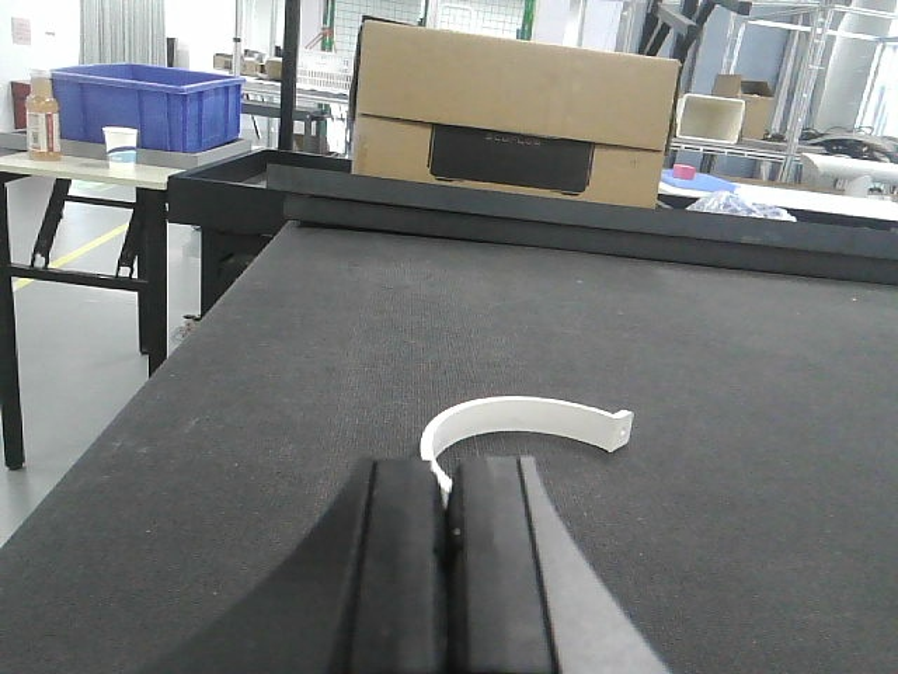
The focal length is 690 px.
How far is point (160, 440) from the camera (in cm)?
43.4
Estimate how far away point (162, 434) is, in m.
0.440
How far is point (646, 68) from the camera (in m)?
0.977
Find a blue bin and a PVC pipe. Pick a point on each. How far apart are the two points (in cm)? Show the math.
Blue bin: at (146, 106), depth ≈ 149.2 cm
PVC pipe: at (525, 413), depth ≈ 48.3 cm
Difference in the image plane ≈ 83.6 cm
Depth difference = 149.2 - 48.3 = 100.9 cm
Straight-line distance = √(difference in the image plane² + depth difference²) = √(83.6² + 100.9²) = 131.0 cm
